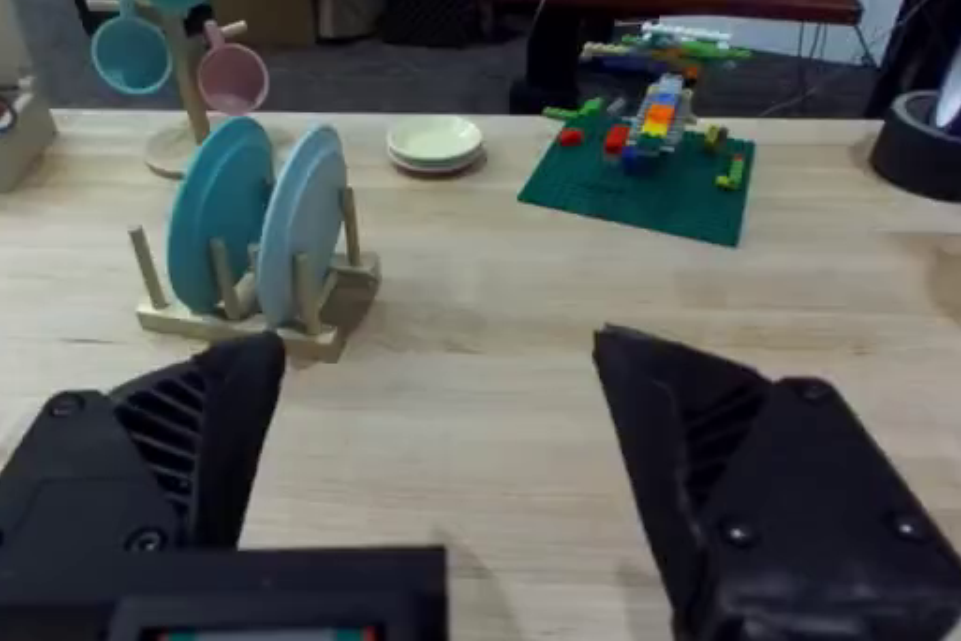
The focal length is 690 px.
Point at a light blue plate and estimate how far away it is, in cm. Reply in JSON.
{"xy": [221, 203], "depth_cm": 36.7}
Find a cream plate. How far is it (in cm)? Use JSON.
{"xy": [429, 141], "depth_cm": 57.4}
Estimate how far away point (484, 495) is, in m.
0.326
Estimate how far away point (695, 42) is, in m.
0.488
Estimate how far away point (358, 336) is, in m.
0.413
